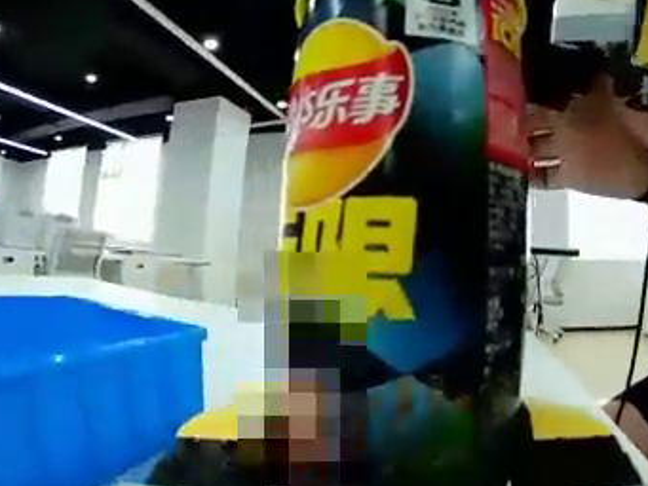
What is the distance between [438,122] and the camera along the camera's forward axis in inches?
2.69

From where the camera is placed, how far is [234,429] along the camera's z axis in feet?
0.296

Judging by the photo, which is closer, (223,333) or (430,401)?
(430,401)

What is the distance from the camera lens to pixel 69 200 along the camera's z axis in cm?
572.8

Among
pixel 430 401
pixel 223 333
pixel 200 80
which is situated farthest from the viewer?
pixel 200 80

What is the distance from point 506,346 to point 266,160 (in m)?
5.463

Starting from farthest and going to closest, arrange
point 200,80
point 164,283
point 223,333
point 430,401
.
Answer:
point 200,80, point 164,283, point 223,333, point 430,401

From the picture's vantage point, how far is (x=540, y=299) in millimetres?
3679

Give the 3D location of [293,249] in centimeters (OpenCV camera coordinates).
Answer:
(-0.6, 0.1, 7.7)

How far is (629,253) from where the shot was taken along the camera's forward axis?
351.3 cm

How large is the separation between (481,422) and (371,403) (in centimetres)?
2.3

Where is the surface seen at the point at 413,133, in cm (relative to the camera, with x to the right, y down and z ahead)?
(1.6, -2.0, 6.9)

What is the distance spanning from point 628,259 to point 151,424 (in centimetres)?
473.9

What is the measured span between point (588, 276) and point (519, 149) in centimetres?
454.0

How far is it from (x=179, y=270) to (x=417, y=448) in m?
4.147

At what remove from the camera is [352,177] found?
72mm

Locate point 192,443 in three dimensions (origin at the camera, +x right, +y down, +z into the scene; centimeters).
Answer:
(-3.3, 4.8, 8.5)

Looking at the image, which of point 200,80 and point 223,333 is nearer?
point 223,333

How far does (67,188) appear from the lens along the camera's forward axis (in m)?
5.770

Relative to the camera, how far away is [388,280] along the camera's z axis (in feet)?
0.226

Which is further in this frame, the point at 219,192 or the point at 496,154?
the point at 219,192

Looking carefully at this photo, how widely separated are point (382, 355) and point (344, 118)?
0.044m

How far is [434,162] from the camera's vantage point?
0.068 meters
